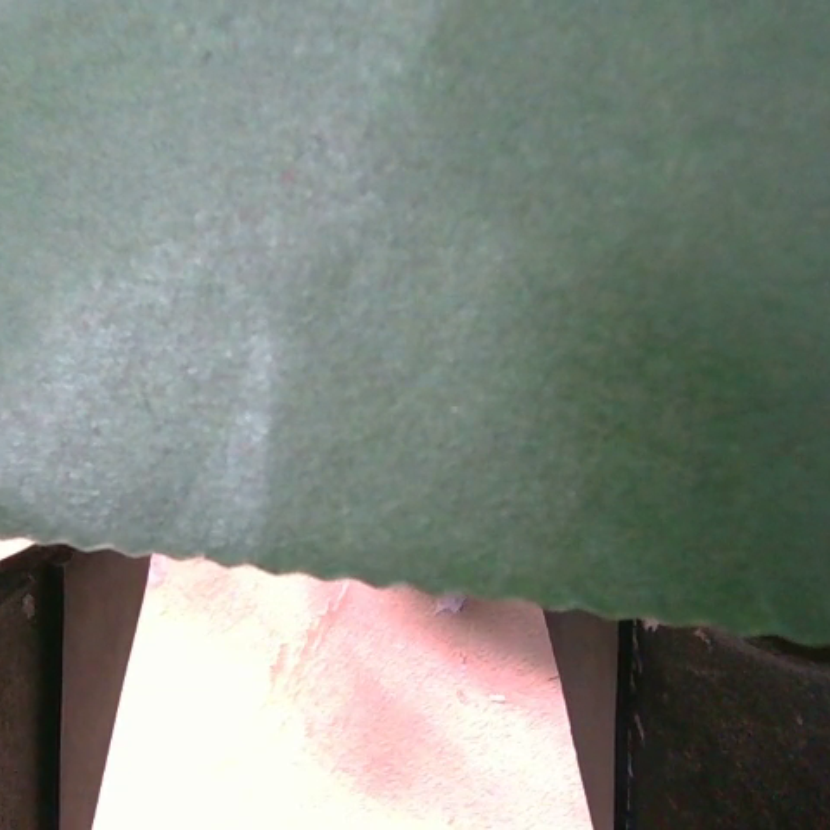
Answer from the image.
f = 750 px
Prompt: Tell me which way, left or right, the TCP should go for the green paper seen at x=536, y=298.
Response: right

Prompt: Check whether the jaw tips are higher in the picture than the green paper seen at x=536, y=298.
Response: no

